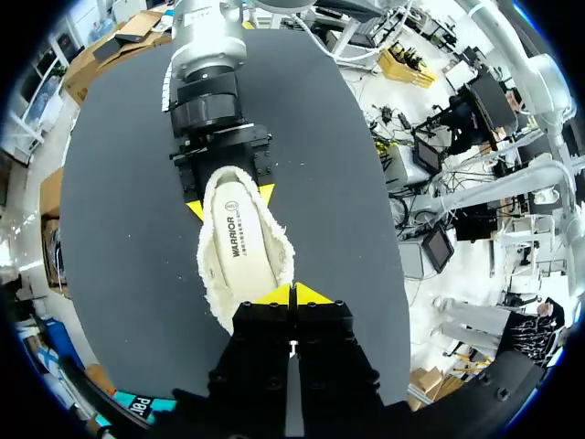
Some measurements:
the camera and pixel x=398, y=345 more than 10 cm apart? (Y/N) Y.
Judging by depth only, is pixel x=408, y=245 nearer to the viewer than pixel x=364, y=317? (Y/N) N.
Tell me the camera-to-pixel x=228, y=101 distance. Approximately 14.6 cm.
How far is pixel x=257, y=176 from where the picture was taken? Approximately 23.7 cm.
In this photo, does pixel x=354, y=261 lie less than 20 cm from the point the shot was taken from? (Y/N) N.
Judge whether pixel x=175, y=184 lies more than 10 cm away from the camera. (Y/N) Y.
